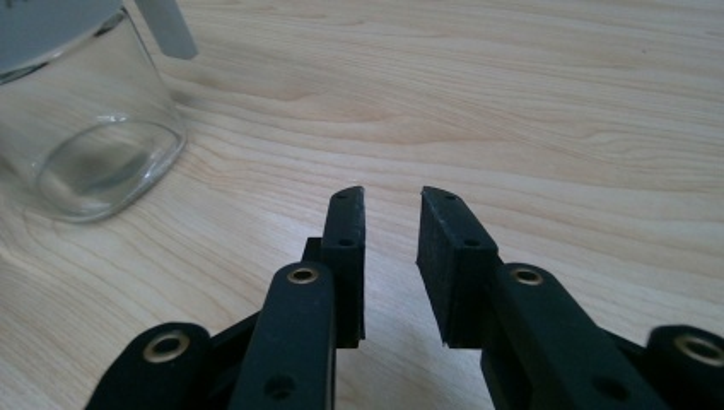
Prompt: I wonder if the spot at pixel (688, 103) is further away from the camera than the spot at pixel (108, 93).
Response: Yes.

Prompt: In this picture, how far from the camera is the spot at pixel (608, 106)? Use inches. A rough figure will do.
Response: About 8 inches.

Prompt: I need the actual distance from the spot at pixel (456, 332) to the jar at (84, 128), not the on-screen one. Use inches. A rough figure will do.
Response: ~7 inches

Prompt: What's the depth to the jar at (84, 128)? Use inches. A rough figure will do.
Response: About 6 inches from the camera.

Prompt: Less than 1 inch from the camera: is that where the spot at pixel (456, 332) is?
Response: No.

